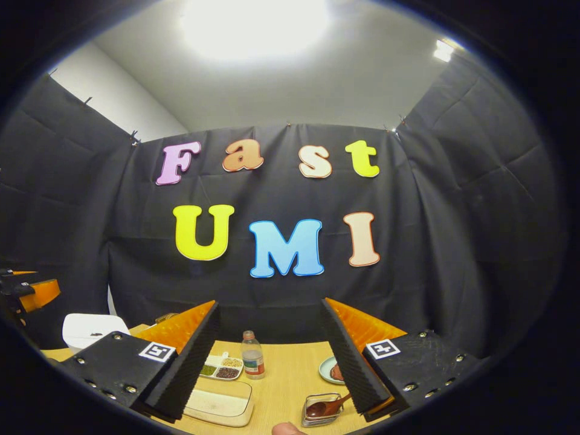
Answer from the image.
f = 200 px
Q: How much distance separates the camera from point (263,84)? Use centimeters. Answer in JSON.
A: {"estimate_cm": 180.5}
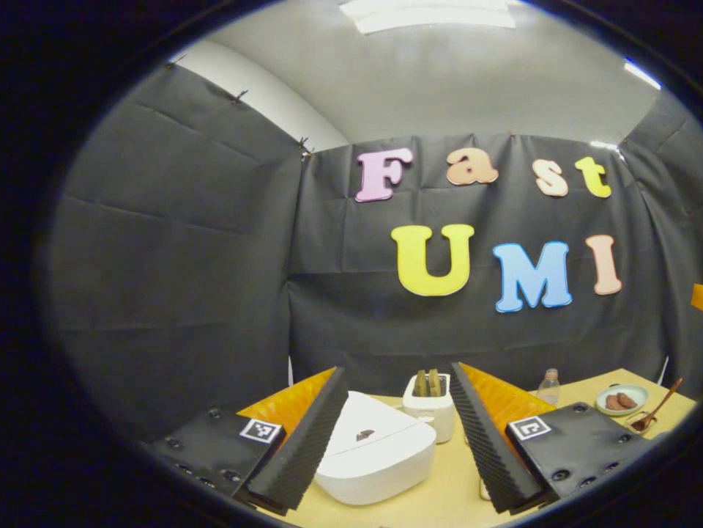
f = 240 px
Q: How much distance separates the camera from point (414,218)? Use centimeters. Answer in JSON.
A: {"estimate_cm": 96.7}
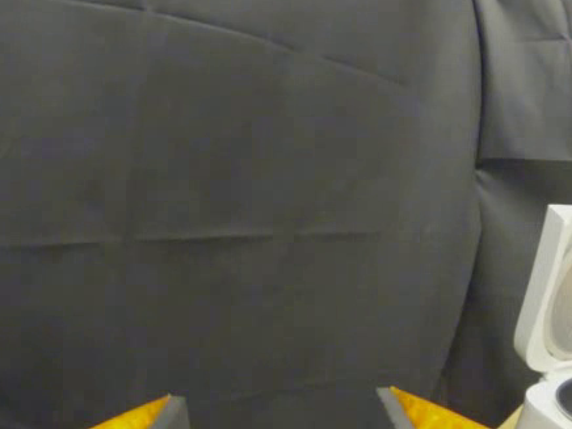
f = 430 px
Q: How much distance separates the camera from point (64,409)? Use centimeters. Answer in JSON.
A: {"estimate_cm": 55.2}
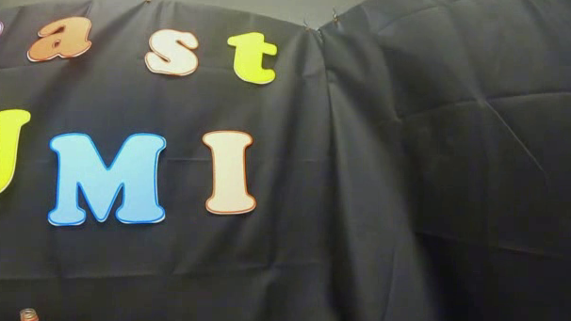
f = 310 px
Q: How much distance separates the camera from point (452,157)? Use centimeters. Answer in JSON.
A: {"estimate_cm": 75.1}
